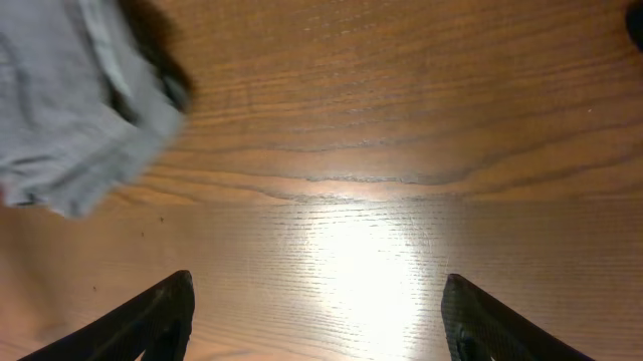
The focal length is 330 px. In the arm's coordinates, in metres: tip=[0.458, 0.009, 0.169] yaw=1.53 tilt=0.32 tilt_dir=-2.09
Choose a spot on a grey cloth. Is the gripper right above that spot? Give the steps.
Grey cloth: pixel (74, 151)
Going straight down, the gripper lands at: (383, 163)
Gap right in the picture ≈ -0.338 m
Gap up in the picture ≈ -0.013 m (measured parallel to the ground, though from here the point appears above the landing spot)
Picture right, in the arm's axes = (cos(yaw), sin(yaw)) = (cos(1.53), sin(1.53)) = (0.041, 0.999)
Picture up, in the arm's axes = (-sin(yaw), cos(yaw)) = (-0.999, 0.041)
Move = gap right * picture right + gap up * picture up = -0.338 * (0.041, 0.999) + (-0.013) * (-0.999, 0.041) = (-0.001, -0.338) m
New position = tip + move = (0.458, 0.009) + (-0.001, -0.338) = (0.457, -0.329) m
Distance to move = sqrt((-0.001)^2 + (-0.338)^2) = 0.338 m
Lined up (within 0.02 m)? 0.338 >= 0.02, so no
